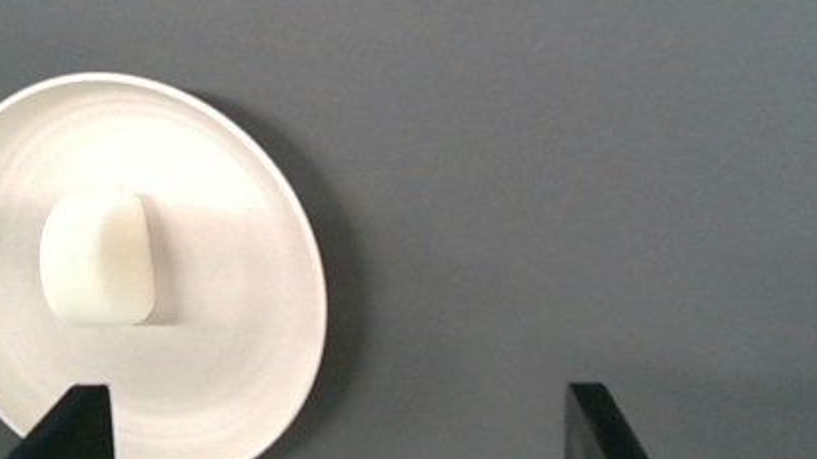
Q: How far from the small white bun at (x=98, y=256) is the round cream plate at (x=220, y=334)?
A: 2.9 inches.
Q: How wide is the small white bun, so I know how far to open the claw?
A: 2.0 inches.
Q: What's the distance to the small white bun from the camera position?
A: 13.0 inches.
Q: Range to the round cream plate?
A: 14.5 inches.
